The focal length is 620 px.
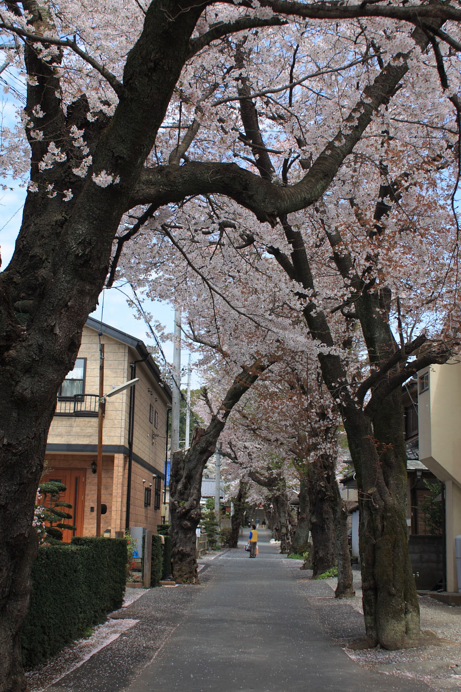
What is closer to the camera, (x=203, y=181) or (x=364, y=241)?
(x=203, y=181)

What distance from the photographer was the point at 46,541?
890cm

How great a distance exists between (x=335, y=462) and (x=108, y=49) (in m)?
14.6

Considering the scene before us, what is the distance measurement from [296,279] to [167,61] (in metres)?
6.14

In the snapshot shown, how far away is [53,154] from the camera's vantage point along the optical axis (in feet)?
20.5

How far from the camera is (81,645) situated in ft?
27.5

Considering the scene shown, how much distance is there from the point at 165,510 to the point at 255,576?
33.9 ft

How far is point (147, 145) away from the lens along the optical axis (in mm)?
5254

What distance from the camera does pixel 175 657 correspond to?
8.01 meters

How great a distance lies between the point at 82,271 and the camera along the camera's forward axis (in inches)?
201

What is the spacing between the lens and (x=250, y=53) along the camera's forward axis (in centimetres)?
1014

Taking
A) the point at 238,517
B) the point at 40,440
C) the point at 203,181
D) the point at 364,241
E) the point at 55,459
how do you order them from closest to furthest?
1. the point at 40,440
2. the point at 203,181
3. the point at 364,241
4. the point at 55,459
5. the point at 238,517

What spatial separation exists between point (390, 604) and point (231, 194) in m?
6.01

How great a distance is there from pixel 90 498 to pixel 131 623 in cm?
971

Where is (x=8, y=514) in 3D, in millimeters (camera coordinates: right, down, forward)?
(-1663, 1267, 4652)

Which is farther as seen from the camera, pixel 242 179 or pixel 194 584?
pixel 194 584

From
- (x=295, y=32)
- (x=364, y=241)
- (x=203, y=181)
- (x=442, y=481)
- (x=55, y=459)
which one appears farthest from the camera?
(x=55, y=459)

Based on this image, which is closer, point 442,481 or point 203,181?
point 203,181

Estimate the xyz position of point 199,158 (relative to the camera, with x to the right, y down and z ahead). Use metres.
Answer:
(-0.55, -3.31, 10.97)

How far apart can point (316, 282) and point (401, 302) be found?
445cm

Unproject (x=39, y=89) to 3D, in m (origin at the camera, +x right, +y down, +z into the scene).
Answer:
(-2.02, -2.72, 6.56)

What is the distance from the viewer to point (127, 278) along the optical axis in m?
12.5

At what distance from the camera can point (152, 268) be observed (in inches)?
510
